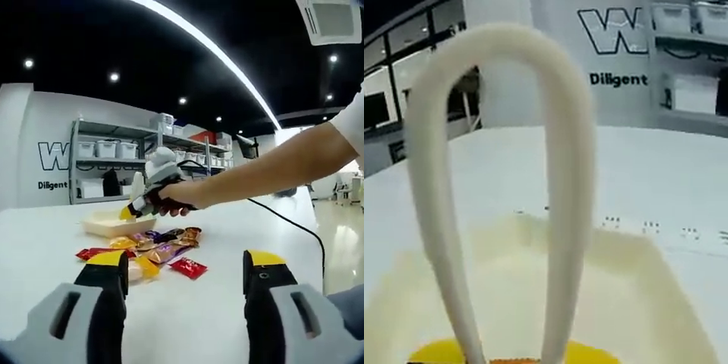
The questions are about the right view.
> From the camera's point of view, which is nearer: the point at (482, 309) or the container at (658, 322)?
the container at (658, 322)
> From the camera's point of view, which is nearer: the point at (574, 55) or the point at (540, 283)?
the point at (540, 283)
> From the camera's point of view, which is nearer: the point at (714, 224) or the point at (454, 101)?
the point at (714, 224)
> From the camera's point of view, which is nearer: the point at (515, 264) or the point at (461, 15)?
the point at (515, 264)
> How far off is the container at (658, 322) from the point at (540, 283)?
about 3.6 inches
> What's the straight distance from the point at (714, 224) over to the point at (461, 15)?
about 138.0 inches
